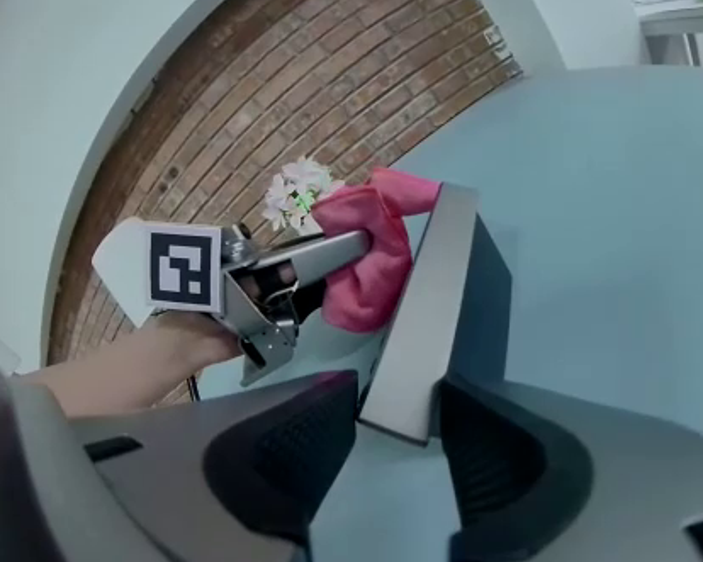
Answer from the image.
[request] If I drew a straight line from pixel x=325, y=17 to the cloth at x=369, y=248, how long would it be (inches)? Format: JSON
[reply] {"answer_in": 27.7}
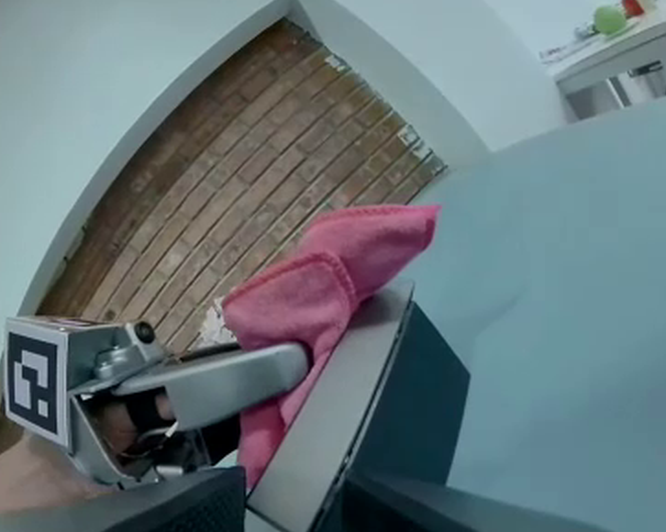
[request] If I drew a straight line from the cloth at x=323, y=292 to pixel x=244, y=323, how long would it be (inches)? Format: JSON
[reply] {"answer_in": 1.8}
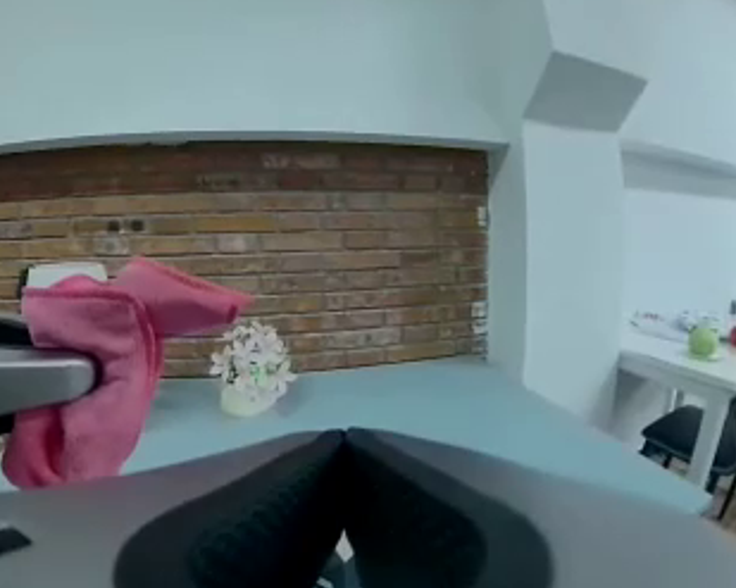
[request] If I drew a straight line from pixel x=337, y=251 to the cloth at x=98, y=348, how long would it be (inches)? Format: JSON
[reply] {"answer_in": 33.6}
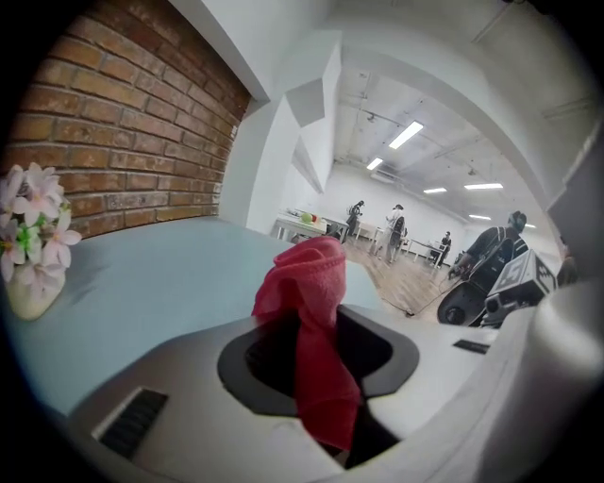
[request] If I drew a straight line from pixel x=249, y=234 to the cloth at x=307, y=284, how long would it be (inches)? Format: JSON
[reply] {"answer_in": 22.4}
